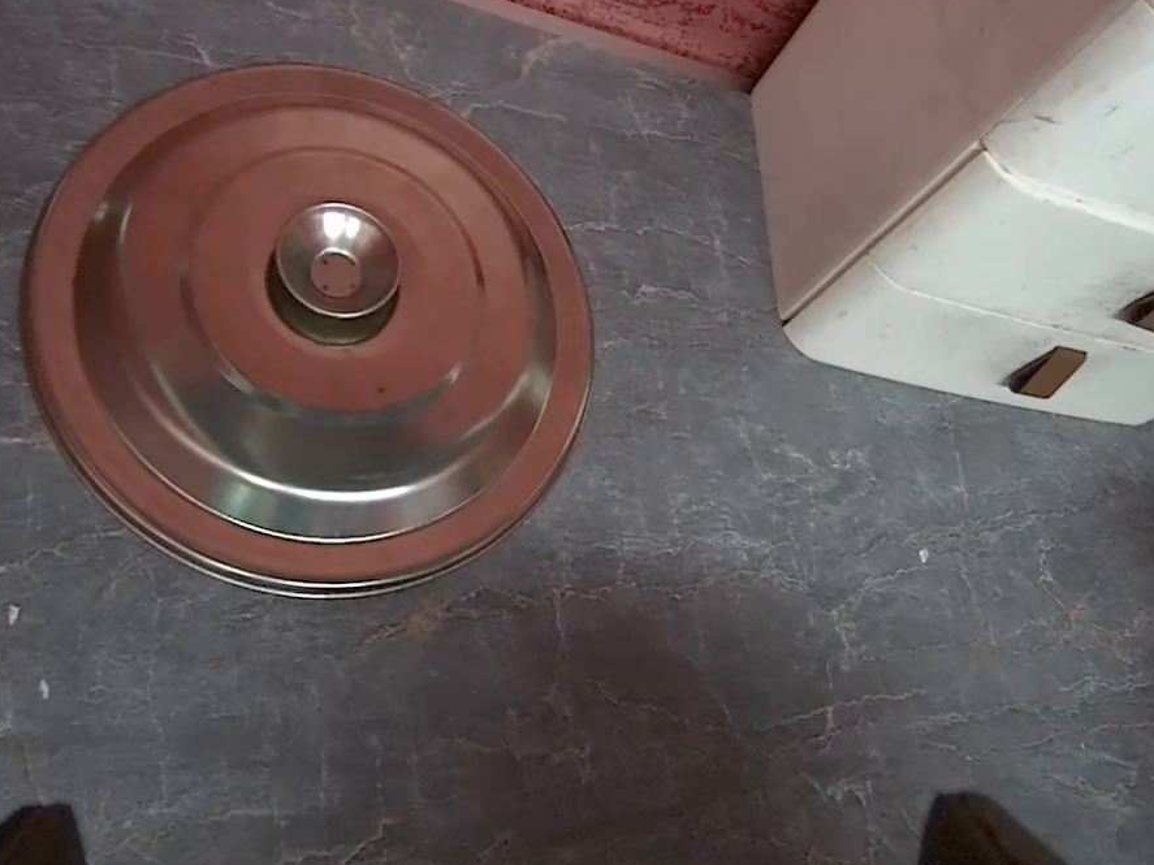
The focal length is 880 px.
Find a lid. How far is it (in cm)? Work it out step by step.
Location: (307, 308)
Opposite edges: (43, 217), (570, 442)
Span in the image = √((570 - 43)² + (442 - 217)²) = 573 px
Actual span ≈ 25.8 cm
Distance from the camera = focal length × actual span / span in the image = 880 × 25.8 / 573 = 39.6 cm
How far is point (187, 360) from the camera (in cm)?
37.4
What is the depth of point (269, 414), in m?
0.375
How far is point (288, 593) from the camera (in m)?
0.359
